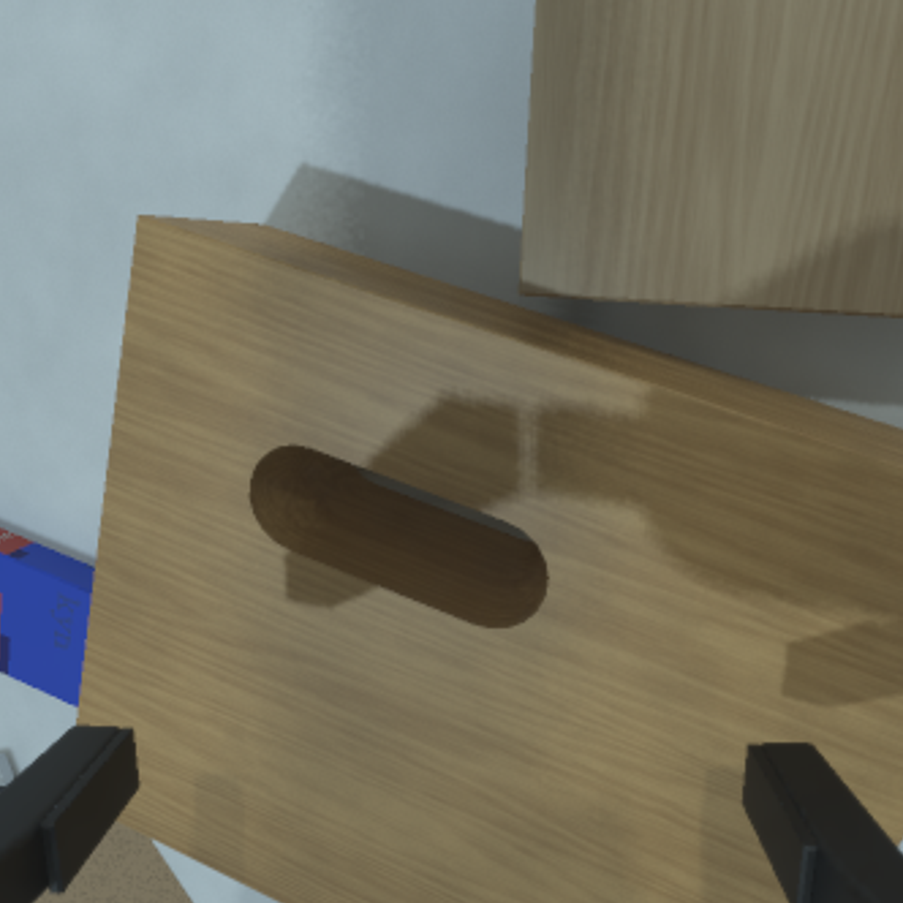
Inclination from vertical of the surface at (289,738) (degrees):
90
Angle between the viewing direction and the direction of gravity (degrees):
23
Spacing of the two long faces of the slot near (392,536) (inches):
1.0
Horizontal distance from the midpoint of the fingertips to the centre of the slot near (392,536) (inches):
1.4
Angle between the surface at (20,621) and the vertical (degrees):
90
